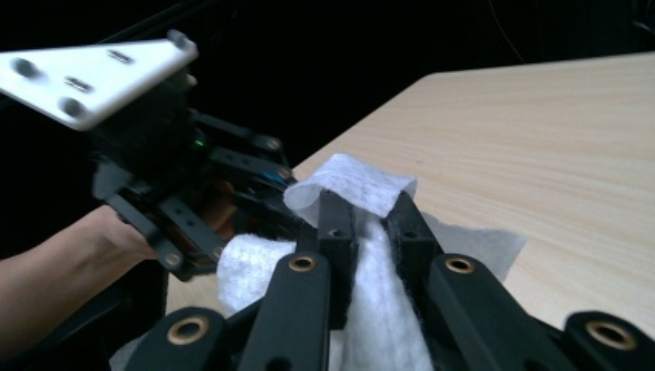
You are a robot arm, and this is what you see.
At what distance from the camera does the surface at <365, 194> appear? Answer: I'd estimate 9.8 cm.
Give me the depth of the surface at <538, 57>. Answer: Maybe 133.7 cm.
Can you tell me whether the surface at <187, 51> or the surface at <252, 195> is closer to the camera? Answer: The surface at <187, 51> is nearer.
Which one is more in the foreground, the surface at <251, 319> or the surface at <524, 223>? Answer: Pretty sure it's the surface at <251, 319>.
Report the depth value at the surface at <237, 228>. Answer: About 22.9 cm from the camera.
